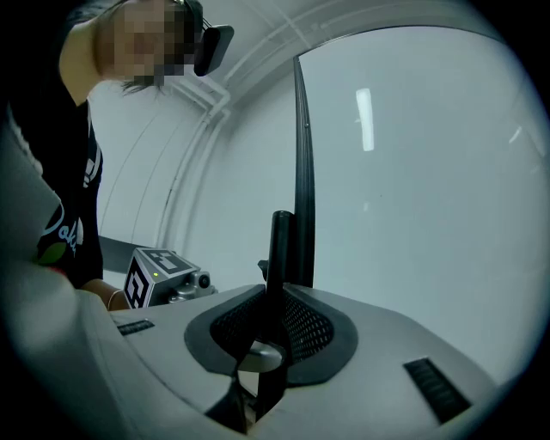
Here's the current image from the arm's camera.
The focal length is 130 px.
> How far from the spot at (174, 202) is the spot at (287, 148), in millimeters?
1114 mm
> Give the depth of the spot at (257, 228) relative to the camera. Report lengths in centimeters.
I'd say 79.5 cm.
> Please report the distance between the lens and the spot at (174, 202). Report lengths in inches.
Roughly 41.2 in.
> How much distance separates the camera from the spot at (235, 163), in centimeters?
Its depth is about 121.6 cm.
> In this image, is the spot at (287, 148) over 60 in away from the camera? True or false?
False.
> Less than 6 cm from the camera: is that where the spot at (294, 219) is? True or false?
False.
